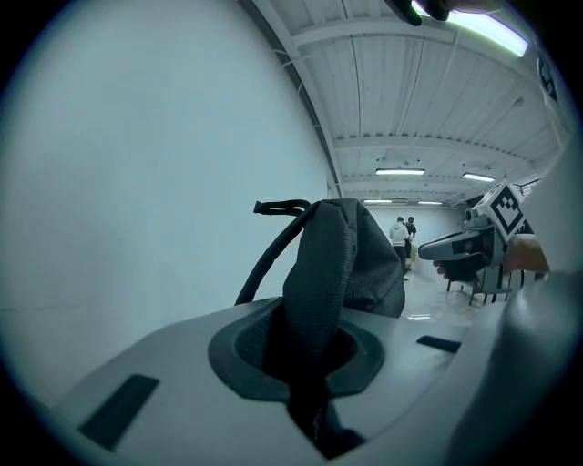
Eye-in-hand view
Prompt: What's the z-distance of the spot at (271,180) from the camera?
Response: Its depth is about 0.872 m.

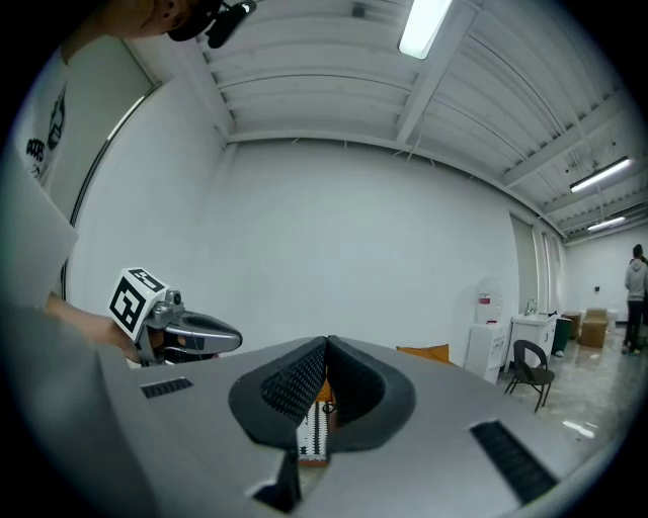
Prompt: What's the z-distance of the spot at (436,135) from the camera?
Response: Its depth is about 1.311 m.

